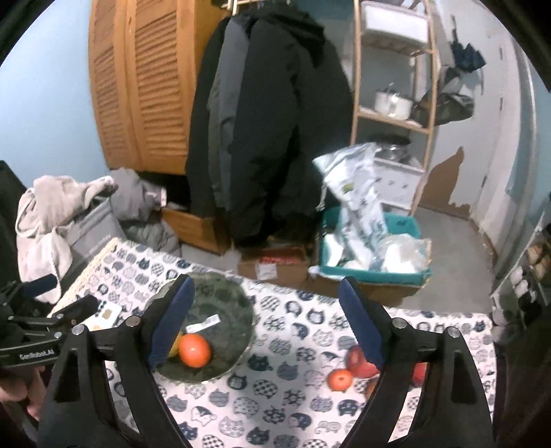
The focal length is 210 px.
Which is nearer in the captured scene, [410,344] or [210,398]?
[410,344]

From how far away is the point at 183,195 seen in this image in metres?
1.065

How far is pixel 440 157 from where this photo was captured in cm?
112.7

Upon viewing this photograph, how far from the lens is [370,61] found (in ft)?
2.194

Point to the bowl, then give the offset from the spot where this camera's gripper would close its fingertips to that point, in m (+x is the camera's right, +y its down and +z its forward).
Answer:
[224,296], offset (-0.095, 0.127, 0.316)

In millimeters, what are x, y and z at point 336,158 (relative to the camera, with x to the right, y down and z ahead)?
(177, -162, 496)

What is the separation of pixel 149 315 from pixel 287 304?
0.369m

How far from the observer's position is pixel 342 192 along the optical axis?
51.5cm

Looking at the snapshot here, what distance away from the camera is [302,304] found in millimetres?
414

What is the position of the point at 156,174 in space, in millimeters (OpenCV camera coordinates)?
(-580, -257, 1003)

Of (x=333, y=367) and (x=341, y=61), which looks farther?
(x=341, y=61)

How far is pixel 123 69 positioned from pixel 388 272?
1230mm

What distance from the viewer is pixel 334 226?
0.695 metres

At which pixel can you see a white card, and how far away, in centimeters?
[106, 313], 38.1 centimeters

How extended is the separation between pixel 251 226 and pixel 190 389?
1.610 ft

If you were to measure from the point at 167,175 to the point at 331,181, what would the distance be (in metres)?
0.885

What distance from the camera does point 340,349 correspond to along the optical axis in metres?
0.341

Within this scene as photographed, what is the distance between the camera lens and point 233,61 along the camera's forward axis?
467mm

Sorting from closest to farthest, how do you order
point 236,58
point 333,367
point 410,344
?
point 410,344
point 333,367
point 236,58
